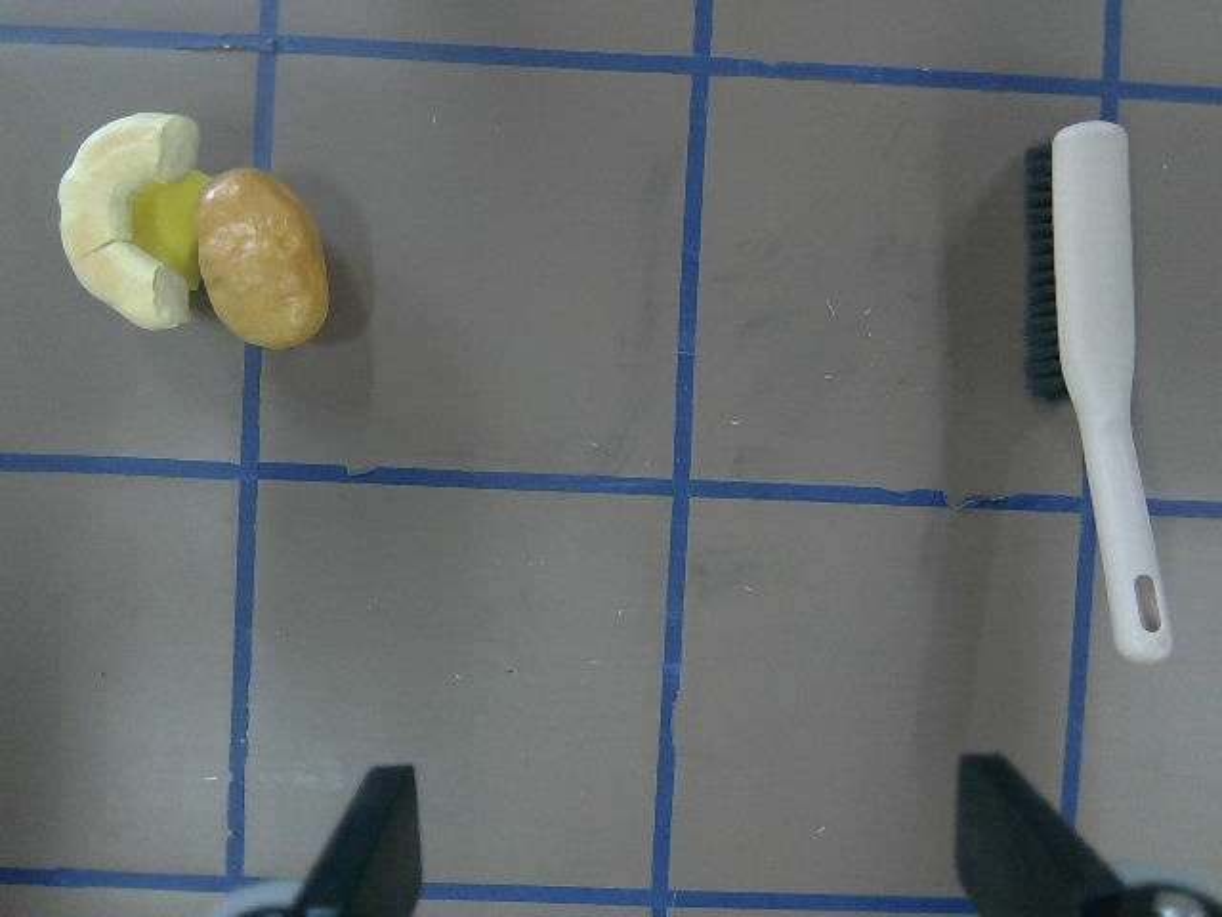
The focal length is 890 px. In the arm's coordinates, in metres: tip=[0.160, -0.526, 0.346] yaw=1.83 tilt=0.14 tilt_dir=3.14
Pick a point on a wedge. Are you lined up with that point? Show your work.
Wedge: pixel (119, 241)
Spot straight below the gripper: (620, 583)
Error right in the picture: about -0.250 m
Error up in the picture: about 0.183 m
Picture right, in the arm's axes = (cos(yaw), sin(yaw)) = (cos(1.83), sin(1.83)) = (-0.256, 0.967)
Picture up, in the arm's axes = (-sin(yaw), cos(yaw)) = (-0.967, -0.256)
Move = error right * picture right + error up * picture up = -0.250 * (-0.256, 0.967) + 0.183 * (-0.967, -0.256) = (-0.113, -0.289) m
Goal = tip + move = (0.160, -0.526) + (-0.113, -0.289) = (0.047, -0.815) m
Length of the move = sqrt((-0.113)^2 + (-0.289)^2) = 0.310 m
Lined up (within 0.02 m)? 0.310 >= 0.02, so no
